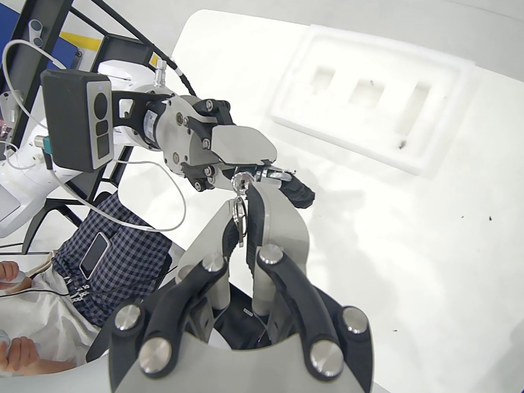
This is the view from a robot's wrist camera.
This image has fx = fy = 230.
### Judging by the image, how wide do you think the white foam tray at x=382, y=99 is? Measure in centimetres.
Approximately 21.6 cm

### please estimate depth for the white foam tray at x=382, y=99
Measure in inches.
Approximately 16.0 in

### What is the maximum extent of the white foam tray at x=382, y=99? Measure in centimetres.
Approximately 32.1 cm

